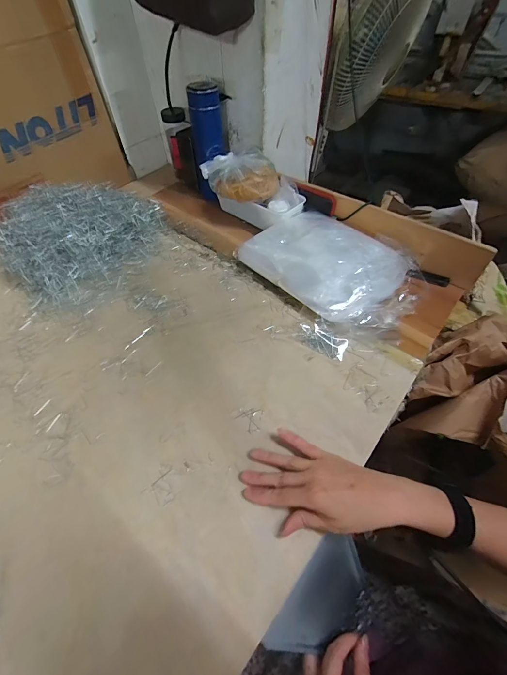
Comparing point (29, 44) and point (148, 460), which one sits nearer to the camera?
point (148, 460)

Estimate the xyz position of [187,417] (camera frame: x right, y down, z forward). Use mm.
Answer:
(-90, 109, 422)

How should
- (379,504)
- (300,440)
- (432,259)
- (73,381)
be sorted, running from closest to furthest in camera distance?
(379,504) → (300,440) → (73,381) → (432,259)

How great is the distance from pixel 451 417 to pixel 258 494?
37.3 centimetres

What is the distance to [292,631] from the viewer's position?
0.321m

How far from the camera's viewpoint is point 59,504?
0.362 meters

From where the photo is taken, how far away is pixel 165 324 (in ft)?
1.717

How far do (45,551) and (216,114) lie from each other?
757 millimetres

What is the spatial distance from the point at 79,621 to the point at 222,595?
0.454 ft

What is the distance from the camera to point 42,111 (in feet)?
1.949

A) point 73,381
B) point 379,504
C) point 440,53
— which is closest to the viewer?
point 379,504

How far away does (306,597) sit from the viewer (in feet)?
1.105

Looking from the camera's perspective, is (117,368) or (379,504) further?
(117,368)

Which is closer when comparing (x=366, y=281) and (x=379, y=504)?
(x=379, y=504)

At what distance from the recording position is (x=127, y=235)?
0.617m

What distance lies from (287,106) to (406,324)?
20.57 inches

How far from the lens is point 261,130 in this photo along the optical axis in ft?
2.079

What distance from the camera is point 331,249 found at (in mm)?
546

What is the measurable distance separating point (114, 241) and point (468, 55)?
1836 mm

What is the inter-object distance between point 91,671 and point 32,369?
374mm

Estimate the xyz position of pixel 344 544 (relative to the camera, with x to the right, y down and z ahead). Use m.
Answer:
(0.108, 0.247, 0.368)

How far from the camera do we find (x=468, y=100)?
141.6 centimetres

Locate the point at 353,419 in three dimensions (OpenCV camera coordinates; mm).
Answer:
(138, 113, 427)
